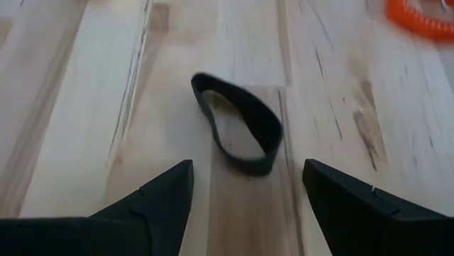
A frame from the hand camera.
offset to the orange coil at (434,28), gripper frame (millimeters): 108 to the right, then 63 up, then 50 forward
